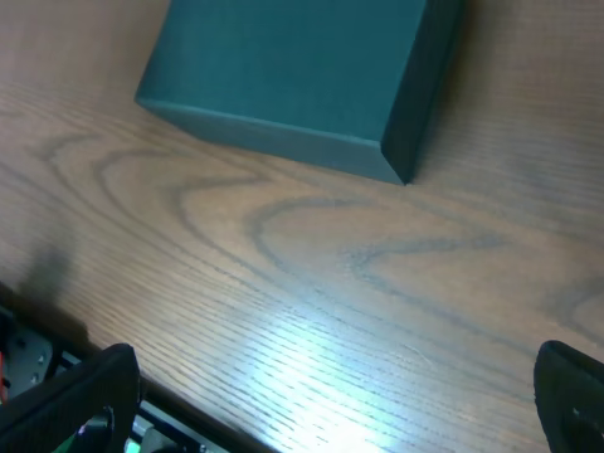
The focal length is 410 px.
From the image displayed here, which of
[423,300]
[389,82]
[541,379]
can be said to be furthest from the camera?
[423,300]

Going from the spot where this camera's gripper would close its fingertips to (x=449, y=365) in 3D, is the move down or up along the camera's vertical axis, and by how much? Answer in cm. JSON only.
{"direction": "down", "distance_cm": 5.9}

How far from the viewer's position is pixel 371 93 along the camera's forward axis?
0.752 ft

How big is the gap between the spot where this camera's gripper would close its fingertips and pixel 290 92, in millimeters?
197

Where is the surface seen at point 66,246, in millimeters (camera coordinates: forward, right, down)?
(444, -246, 20)

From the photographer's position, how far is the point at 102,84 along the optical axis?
18.29 inches

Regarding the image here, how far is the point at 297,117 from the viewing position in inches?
9.72

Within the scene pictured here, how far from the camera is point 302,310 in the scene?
0.319 metres

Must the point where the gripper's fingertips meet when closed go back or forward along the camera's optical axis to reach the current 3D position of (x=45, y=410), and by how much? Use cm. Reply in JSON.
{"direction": "back", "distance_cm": 2.6}

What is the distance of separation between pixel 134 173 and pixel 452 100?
12.16 inches

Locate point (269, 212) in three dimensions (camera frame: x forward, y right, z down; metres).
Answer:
(0.346, -0.026, -0.012)

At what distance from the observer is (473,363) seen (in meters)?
0.260

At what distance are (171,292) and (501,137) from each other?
300 millimetres

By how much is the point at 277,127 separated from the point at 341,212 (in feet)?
0.308

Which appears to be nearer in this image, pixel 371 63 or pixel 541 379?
pixel 541 379

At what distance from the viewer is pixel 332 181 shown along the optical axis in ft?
1.069

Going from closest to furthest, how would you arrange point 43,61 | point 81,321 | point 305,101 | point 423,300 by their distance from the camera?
point 305,101
point 423,300
point 81,321
point 43,61

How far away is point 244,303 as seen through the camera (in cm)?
34.1

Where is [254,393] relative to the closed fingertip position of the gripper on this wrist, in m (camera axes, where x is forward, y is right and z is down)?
(0.229, -0.043, 0.097)

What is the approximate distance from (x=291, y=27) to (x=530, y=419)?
0.947ft

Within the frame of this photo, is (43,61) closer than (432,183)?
No

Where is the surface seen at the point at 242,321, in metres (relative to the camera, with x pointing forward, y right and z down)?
(0.339, -0.048, 0.078)

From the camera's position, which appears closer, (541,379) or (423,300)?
(541,379)

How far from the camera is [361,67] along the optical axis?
0.769ft

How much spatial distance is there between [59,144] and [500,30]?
1.516 ft

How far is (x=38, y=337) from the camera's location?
15.59 inches

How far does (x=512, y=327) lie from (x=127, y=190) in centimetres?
36.5
